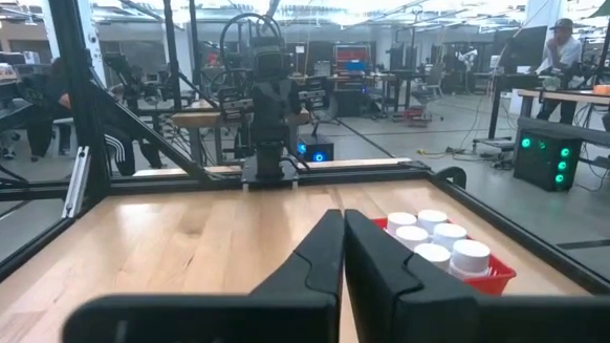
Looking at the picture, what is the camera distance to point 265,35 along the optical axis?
63.9 cm

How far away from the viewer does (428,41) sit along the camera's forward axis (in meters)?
5.021

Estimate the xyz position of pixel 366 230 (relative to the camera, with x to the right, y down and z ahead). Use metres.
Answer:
(0.016, 0.015, 0.087)

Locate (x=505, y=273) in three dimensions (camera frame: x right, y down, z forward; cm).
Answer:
(20.9, 10.6, 34.4)

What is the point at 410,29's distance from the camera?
16.220 ft

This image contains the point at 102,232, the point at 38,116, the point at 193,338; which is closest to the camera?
the point at 193,338

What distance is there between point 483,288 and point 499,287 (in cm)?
2.0

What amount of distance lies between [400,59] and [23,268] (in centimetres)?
518.2

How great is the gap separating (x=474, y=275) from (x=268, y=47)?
1.589ft

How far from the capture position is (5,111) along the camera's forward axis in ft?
2.676

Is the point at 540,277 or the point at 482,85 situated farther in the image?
the point at 482,85

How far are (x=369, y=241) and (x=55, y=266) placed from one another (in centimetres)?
54.3

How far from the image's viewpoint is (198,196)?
0.727m

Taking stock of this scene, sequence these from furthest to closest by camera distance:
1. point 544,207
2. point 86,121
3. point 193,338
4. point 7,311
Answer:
point 544,207, point 86,121, point 7,311, point 193,338

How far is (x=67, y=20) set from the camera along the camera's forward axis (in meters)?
0.618

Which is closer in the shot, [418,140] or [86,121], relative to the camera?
[86,121]

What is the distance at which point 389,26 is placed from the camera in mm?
4924

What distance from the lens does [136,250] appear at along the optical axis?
1.665 ft

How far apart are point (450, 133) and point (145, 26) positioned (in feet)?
14.320

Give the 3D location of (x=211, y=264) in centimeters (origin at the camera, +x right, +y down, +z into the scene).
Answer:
(-12.8, 12.8, 46.4)

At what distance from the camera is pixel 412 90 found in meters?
5.091

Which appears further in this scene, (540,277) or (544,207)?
(544,207)

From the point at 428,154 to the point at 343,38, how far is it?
2107 mm
